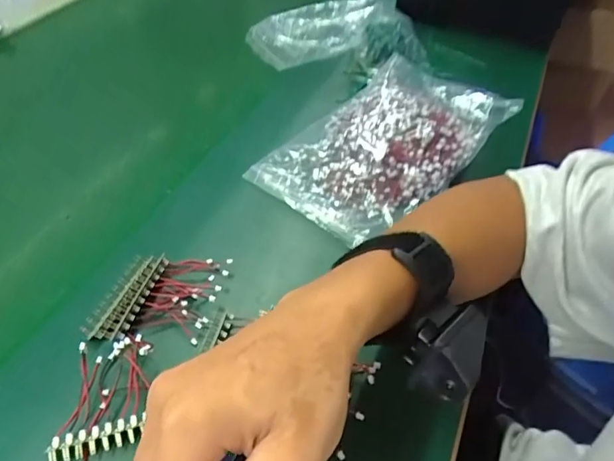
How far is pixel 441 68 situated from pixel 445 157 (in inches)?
8.94

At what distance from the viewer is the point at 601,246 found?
0.274m

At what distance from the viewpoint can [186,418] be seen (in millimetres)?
170

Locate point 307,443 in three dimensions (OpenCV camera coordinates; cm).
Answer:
(0.0, 8.1, 17.8)

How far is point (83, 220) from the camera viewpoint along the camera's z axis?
1280mm

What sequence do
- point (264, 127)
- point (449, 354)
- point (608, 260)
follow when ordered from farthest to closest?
point (264, 127) > point (608, 260) > point (449, 354)

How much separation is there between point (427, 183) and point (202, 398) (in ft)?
1.077

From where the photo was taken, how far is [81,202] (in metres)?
1.266

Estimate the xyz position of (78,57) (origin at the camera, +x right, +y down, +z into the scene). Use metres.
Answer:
(-0.469, -0.355, 0.960)

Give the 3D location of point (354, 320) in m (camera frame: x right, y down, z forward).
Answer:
(0.022, 0.041, 0.213)

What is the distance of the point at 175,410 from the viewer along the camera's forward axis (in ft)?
0.562

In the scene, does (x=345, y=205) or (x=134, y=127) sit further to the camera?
(x=134, y=127)

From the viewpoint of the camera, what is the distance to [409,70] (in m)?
0.605

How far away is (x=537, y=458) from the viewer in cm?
42.2

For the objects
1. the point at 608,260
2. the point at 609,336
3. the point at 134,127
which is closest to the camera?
the point at 608,260

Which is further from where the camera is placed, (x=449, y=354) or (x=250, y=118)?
(x=250, y=118)

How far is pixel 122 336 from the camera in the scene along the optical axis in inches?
13.05

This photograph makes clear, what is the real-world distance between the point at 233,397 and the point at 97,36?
3.341 ft

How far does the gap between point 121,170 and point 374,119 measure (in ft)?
3.956

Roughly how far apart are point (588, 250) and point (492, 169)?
245 millimetres

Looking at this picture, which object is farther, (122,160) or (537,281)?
(122,160)

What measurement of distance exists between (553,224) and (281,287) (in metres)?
0.200

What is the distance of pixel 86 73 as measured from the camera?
3.276ft
